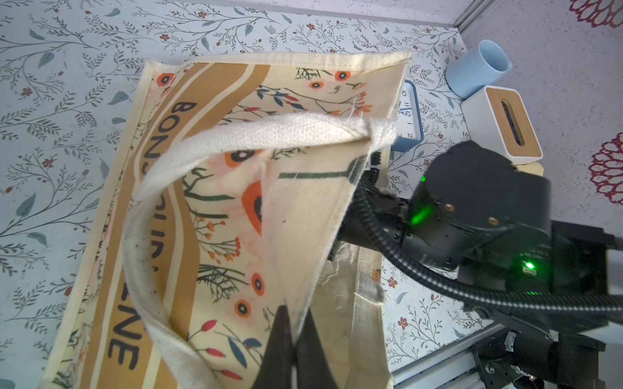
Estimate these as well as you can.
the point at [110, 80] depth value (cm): 35
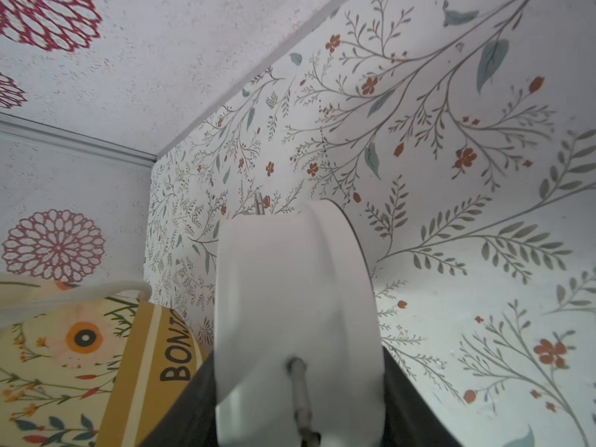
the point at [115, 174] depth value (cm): 68
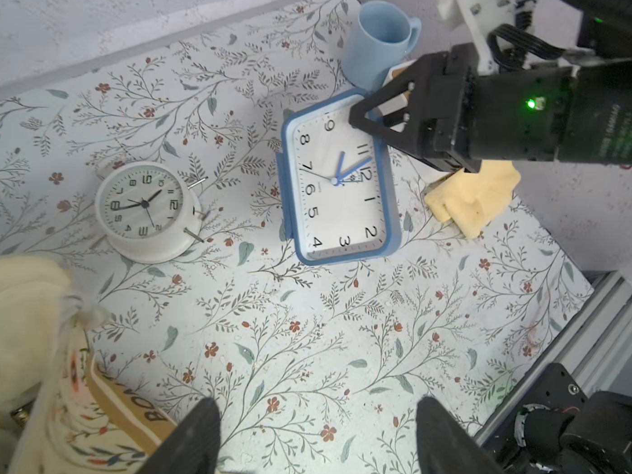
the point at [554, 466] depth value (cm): 34
